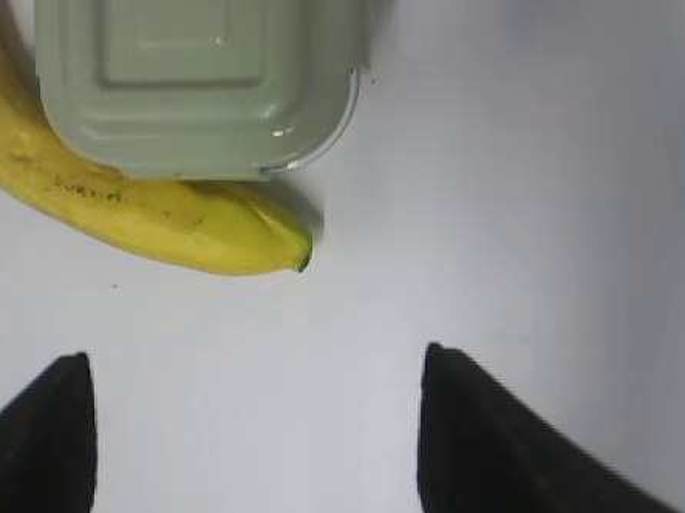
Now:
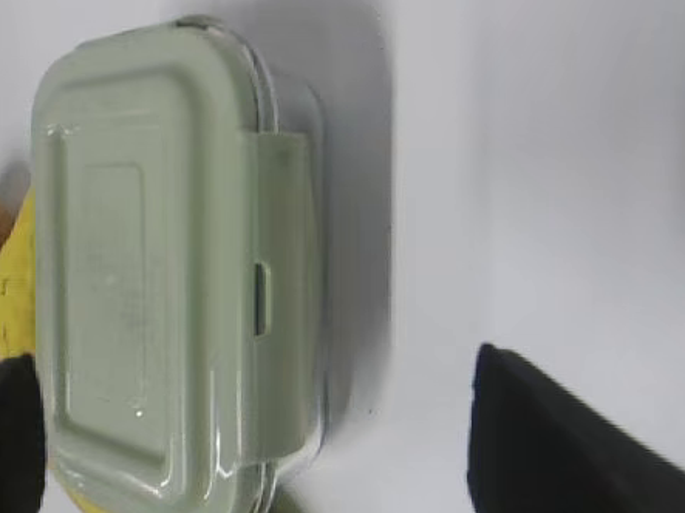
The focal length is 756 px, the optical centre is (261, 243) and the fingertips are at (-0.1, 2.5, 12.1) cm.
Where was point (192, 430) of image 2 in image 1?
[296, 44]
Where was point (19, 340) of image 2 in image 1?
out of view
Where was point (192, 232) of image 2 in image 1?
out of view
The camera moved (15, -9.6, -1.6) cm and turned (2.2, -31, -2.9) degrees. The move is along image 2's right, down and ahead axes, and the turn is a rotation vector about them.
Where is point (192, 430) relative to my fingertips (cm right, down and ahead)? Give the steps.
Match in image 1: (296, 44)
Lens distortion: small
Without the rotation = (296, 44) rotated by (-2.2, 31, 2.9) degrees = (774, 53)
Disparity in x = 774 - 192 = 582 px
Pixels from centre = 774 - 261 = 513 px
Depth = (focal length * move right - pixels from centre * move ahead) / disparity = (756 * 15 - 513 * (-1.6)) / 582 = (11340 - (-820.8)) / 582 = 12160.8 / 582 = 20.9 cm
Right of the camera = (x - centre x) * depth / focal length = (192 - 261) * 20.9 / 756 = -1.9 cm
Down from the camera = (y - centre y) * depth / focal length = (430 - 243) * 20.9 / 756 = 5.2 cm
From the fingertips = (right, down, depth) - fingertips = (-1.9, 5.2, 20.9) - (-0.1, 2.5, 12.1) = (-1.8, 2.7, 8.8) cm
If I closed now, would that point be between the fingertips? no
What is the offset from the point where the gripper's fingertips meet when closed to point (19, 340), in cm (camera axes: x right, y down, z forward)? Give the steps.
Match in image 1: out of view, so can't triangulate
Depth by eye: about 31.0 cm
Right of the camera = (x - centre x) * depth / focal length = (19 - 261) * 31.0 / 756 = -9.9 cm
Down from the camera = (y - centre y) * depth / focal length = (340 - 243) * 31.0 / 756 = 4.0 cm
From the fingertips = (right, down, depth) - fingertips = (-9.9, 4.0, 31.0) - (-0.1, 2.5, 12.1) = (-9.8, 1.5, 18.9) cm
If I closed now, would that point be between the fingertips? no
